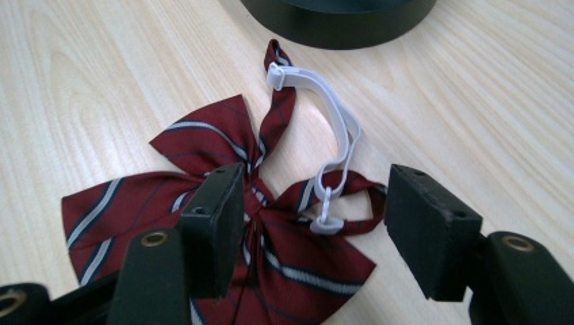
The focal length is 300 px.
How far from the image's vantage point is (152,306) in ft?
0.159

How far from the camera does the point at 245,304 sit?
139mm

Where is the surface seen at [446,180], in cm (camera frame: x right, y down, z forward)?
(8.8, 1.0, 16.1)

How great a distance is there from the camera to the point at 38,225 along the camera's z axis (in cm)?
15.6

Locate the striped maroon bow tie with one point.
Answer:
[150,203]

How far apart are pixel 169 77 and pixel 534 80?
228mm

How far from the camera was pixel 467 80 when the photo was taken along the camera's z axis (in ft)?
0.598

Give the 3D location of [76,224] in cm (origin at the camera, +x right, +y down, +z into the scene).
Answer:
(-10.6, 3.1, 14.8)

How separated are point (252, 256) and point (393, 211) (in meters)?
0.073

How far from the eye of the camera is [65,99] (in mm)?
182

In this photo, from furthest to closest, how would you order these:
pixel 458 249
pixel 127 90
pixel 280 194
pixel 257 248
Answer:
pixel 127 90
pixel 280 194
pixel 257 248
pixel 458 249

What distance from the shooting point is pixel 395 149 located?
168 millimetres

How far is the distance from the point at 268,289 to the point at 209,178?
7.2 centimetres

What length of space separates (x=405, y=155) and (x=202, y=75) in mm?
133

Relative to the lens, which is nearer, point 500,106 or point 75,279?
point 75,279

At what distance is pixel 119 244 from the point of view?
0.491 feet

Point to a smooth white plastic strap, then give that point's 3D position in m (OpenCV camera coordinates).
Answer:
[335, 129], at (0.028, -0.019, 0.171)

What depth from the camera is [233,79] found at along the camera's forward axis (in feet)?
0.607

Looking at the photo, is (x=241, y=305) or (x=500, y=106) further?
(x=500, y=106)
